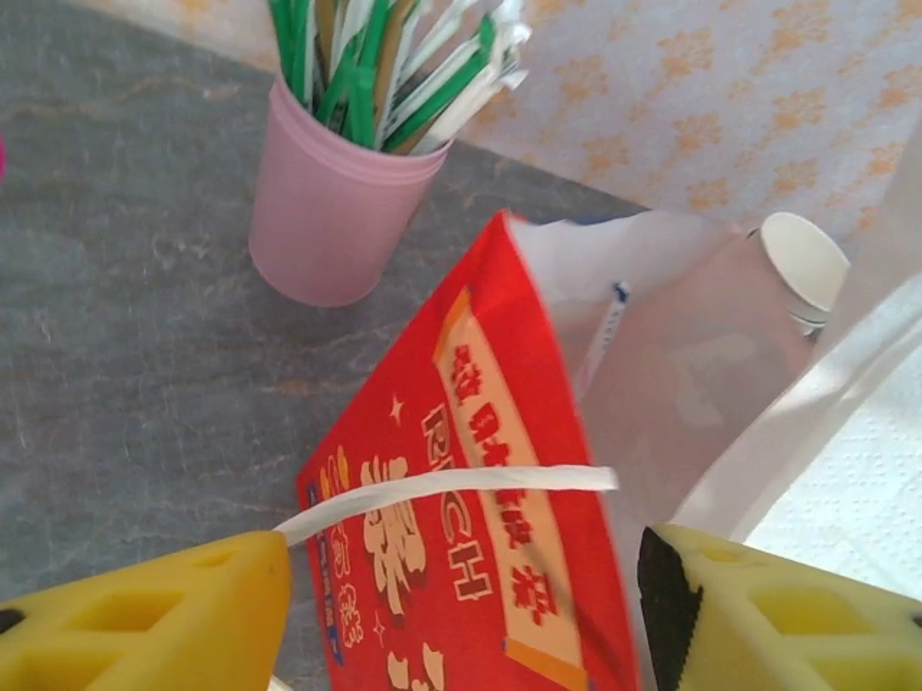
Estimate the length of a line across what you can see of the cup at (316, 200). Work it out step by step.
Actual size ≈ 9.8 cm
Endpoints: (258, 176), (399, 235)
Apparent size = √((399 − 258)² + (235 − 176)²) = 153 px
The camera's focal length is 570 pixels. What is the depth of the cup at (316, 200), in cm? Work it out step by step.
Distance = focal length × actual size / apparent size = 570 × 9.8 / 153 = 36.5 cm
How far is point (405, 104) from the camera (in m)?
0.338
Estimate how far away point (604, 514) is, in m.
0.122
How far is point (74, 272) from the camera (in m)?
0.366
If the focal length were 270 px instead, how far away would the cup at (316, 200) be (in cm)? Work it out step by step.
Distance = focal length × actual size / apparent size = 270 × 9.8 / 153 = 17.3 cm
